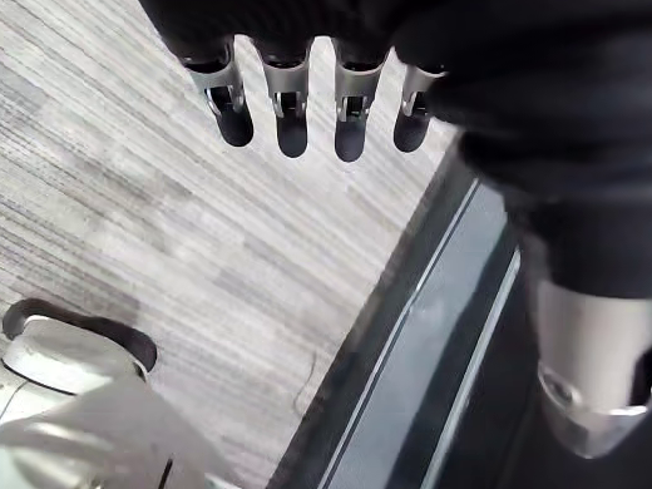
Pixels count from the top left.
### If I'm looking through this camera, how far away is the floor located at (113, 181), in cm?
About 55.0 centimetres.

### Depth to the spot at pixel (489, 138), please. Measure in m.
Roughly 0.068 metres.

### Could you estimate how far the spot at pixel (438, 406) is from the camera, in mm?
It's roughly 619 millimetres from the lens.

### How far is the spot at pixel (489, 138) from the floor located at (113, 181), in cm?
My estimate is 58.8 centimetres.

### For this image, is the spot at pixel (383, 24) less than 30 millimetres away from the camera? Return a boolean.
False

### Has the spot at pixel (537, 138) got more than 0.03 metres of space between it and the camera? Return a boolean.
True

